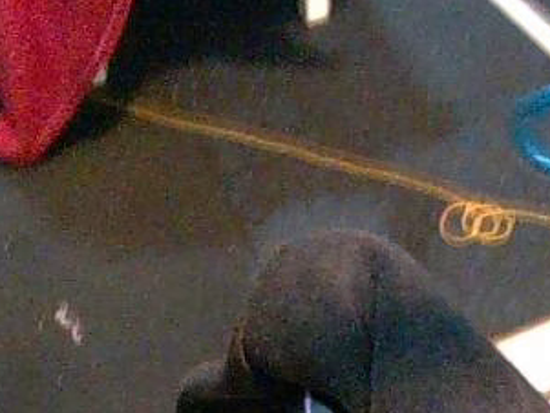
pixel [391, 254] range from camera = 11 centimeters
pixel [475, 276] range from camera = 99 centimeters
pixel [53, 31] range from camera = 108 centimeters
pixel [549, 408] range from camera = 9 centimeters
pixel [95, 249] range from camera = 107 centimeters
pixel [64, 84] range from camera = 114 centimeters
